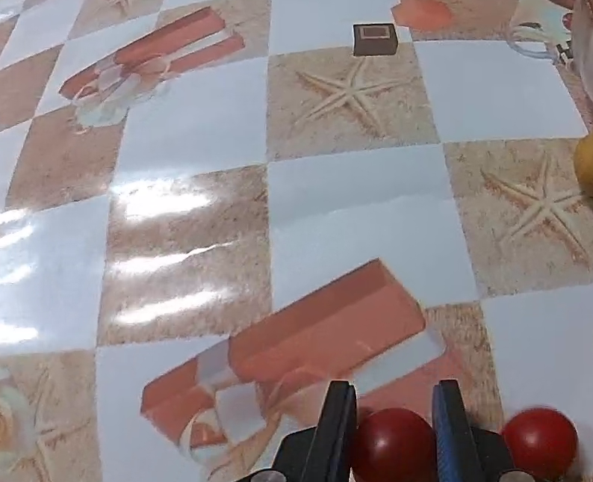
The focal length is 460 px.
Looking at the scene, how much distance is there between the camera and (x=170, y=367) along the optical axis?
143 millimetres

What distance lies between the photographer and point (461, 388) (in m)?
0.125

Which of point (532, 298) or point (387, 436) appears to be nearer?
point (387, 436)

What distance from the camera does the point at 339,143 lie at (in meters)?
0.171

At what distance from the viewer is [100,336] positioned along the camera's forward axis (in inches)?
5.99

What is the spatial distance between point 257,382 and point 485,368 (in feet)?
0.230

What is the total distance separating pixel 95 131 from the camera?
0.198m

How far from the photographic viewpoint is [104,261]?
0.165m

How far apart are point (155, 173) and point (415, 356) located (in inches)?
4.76

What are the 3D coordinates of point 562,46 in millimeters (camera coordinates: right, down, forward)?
(123, -99, 183)

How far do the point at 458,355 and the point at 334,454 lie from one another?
61 millimetres

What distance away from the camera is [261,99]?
188 millimetres

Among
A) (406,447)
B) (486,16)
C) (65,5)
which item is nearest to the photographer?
(406,447)

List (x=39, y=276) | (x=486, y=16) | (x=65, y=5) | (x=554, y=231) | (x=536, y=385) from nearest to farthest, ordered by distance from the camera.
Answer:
(x=536, y=385)
(x=554, y=231)
(x=39, y=276)
(x=486, y=16)
(x=65, y=5)

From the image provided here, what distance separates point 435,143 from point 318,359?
9.1 cm

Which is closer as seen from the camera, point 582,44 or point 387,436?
point 387,436

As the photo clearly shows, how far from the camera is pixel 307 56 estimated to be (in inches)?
7.73

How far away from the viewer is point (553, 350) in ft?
0.410

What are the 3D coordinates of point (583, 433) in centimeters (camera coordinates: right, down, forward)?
(8.6, 5.9, 11.1)

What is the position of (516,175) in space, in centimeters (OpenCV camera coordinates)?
(8.0, -2.5, 15.4)

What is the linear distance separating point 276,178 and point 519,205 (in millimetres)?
88

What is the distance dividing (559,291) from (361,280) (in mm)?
66

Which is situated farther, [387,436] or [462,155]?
[462,155]
